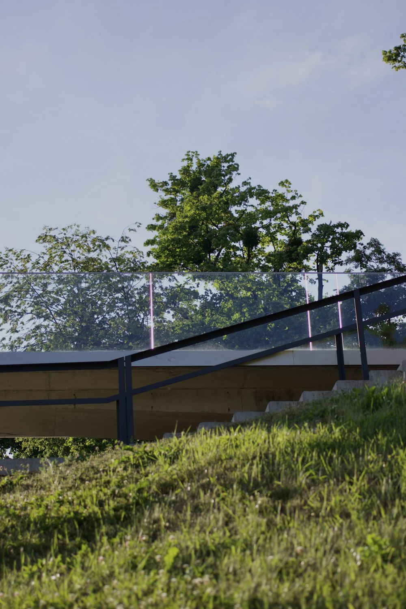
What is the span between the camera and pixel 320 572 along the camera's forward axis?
9.00 feet

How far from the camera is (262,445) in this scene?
4309 millimetres

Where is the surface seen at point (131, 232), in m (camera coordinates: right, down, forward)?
(-3.68, -3.72, 29.19)

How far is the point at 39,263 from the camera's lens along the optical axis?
94.9ft

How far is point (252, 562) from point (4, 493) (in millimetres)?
2677

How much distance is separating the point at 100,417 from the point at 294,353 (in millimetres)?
4619

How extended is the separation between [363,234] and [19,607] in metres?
27.1

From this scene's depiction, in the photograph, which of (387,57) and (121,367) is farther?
(387,57)

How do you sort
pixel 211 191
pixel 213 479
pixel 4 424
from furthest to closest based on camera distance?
pixel 211 191 → pixel 4 424 → pixel 213 479

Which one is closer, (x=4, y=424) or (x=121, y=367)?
(x=121, y=367)

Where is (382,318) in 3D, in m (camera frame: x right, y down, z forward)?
(2.08, 0.16, 6.59)

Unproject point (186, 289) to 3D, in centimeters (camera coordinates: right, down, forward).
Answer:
(-29, -26, 1015)

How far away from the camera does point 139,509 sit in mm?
3773

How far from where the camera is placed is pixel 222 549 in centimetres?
304

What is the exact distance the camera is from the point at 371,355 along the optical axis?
32.5 feet

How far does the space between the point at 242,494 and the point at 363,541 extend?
2.99 ft

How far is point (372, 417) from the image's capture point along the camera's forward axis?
457 cm

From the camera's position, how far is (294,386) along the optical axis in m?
10.8

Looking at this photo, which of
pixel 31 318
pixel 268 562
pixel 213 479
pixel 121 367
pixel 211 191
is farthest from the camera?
pixel 211 191

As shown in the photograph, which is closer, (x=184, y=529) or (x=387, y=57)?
(x=184, y=529)

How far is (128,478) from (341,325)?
661 cm

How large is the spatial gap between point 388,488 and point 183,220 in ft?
76.3

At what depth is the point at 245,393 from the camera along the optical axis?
10.8 meters
